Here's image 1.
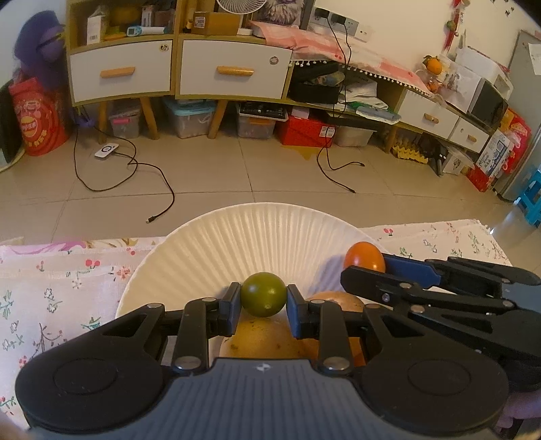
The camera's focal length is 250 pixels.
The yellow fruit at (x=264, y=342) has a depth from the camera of 126 millimetres.
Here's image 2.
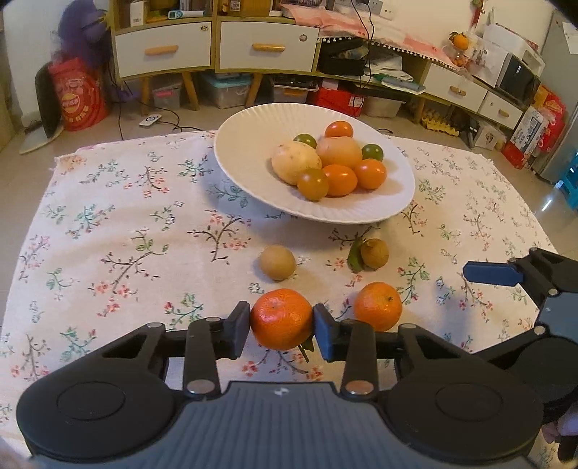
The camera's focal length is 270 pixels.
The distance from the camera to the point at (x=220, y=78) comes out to 917 millimetres.
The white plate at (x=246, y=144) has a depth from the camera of 270 millimetres.
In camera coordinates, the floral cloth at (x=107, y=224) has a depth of 214 millimetres.
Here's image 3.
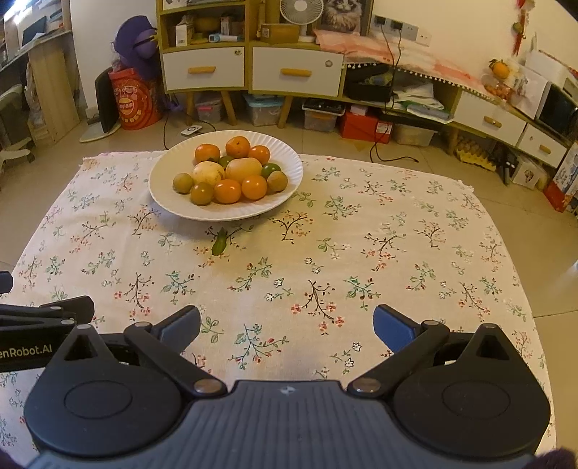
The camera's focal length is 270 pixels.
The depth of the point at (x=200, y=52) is 852 millimetres.
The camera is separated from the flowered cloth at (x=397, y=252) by 318 millimetres.
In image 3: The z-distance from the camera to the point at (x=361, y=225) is 345 millimetres.
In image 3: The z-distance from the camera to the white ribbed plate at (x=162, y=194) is 315 millimetres.
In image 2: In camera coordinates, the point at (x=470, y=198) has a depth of 321 millimetres.
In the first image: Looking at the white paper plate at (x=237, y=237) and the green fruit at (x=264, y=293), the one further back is the white paper plate.
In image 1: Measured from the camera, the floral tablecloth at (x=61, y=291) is 149 millimetres away.
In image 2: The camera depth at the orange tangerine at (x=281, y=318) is 138 millimetres.
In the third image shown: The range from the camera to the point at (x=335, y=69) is 897 millimetres.
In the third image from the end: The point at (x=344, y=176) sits 926 millimetres from the camera.
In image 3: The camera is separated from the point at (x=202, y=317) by 257 millimetres.
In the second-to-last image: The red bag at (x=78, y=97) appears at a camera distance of 752 millimetres.
